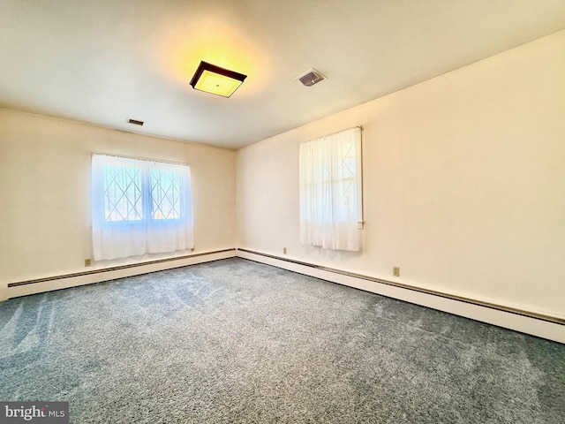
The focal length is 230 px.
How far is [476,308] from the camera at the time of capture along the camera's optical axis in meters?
2.26

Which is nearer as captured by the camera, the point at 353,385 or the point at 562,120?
the point at 353,385

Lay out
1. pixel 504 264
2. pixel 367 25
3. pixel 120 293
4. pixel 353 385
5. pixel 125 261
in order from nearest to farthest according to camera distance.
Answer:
1. pixel 353 385
2. pixel 367 25
3. pixel 504 264
4. pixel 120 293
5. pixel 125 261

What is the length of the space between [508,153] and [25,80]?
16.3 ft

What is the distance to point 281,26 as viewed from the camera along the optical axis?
1770 millimetres

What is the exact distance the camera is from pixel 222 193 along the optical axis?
534 cm

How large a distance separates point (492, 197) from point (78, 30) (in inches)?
153

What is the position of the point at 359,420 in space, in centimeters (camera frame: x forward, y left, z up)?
(119, -41, -110)

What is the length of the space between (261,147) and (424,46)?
3.29 metres

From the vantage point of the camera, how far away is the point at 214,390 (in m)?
1.41

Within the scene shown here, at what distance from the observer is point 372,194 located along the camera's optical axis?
121 inches

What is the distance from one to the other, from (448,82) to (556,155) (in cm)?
119

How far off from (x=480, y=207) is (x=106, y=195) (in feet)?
16.8

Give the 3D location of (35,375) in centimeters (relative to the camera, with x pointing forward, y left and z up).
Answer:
(155, 169, -112)

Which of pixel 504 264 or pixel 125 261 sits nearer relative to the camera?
pixel 504 264

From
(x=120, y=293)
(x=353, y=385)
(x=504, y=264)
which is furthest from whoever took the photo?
(x=120, y=293)

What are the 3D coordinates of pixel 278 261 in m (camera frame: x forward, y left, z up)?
(4.42, 0.08, -0.97)

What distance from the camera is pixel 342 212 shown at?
333cm

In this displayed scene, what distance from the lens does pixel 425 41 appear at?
77.2 inches

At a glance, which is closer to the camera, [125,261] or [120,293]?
[120,293]

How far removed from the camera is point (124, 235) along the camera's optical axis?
391cm

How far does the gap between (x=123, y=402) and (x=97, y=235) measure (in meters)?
3.19

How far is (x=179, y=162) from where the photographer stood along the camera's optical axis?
465 cm
